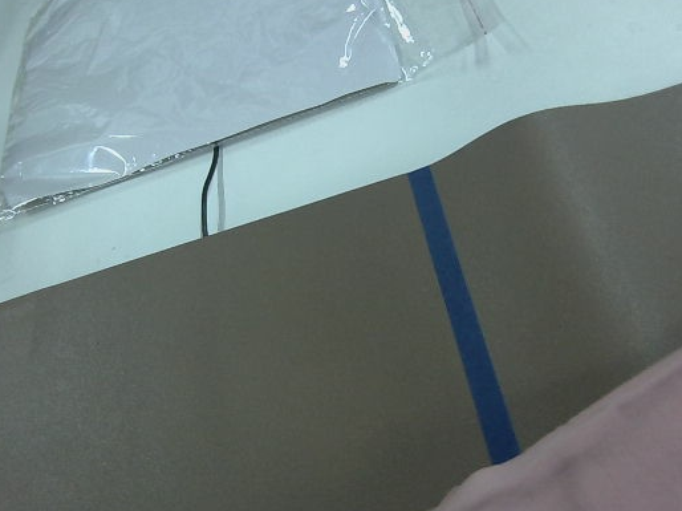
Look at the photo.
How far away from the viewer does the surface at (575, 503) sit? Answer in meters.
0.190

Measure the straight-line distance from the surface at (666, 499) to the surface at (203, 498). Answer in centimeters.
15.6

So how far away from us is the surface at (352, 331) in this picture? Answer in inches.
9.5

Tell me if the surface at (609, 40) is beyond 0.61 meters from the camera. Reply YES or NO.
NO

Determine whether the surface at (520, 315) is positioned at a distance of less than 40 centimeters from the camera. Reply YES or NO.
YES

